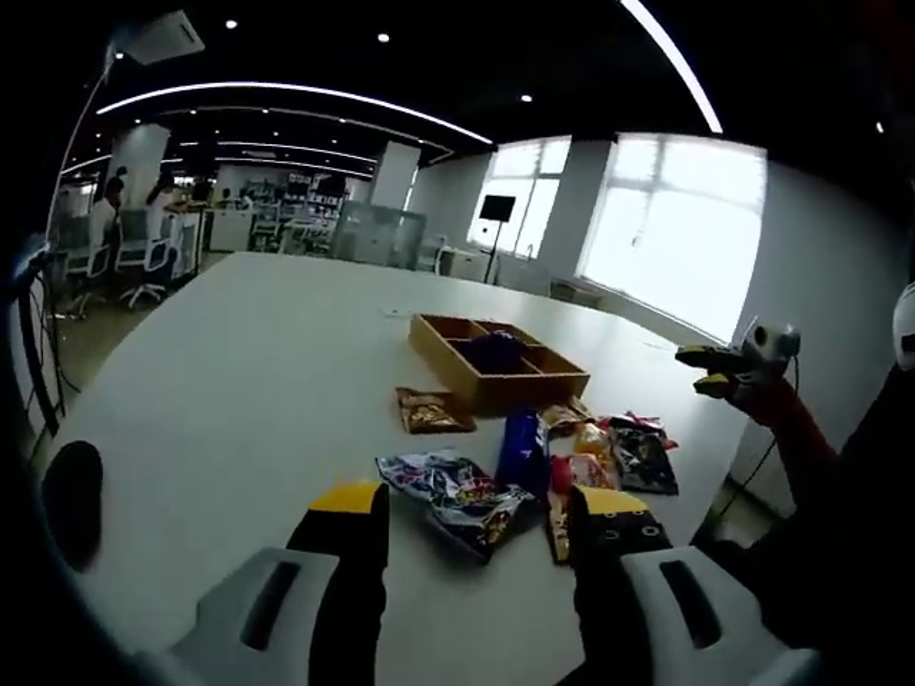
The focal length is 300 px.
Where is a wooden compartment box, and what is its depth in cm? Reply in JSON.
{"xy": [548, 379], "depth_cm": 37.0}
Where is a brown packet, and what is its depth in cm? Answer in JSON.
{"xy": [426, 413], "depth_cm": 28.4}
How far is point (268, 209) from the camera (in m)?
3.92
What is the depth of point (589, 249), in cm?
287.1
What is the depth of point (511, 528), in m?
0.19
